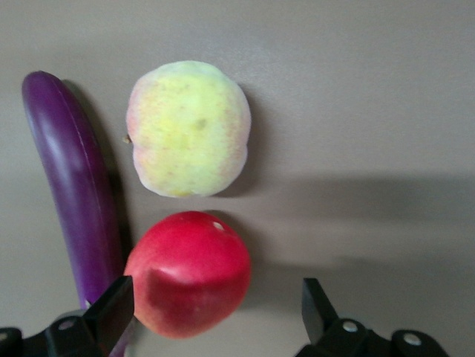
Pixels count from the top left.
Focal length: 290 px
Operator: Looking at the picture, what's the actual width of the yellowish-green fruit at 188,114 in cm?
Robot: Roughly 6.6 cm.
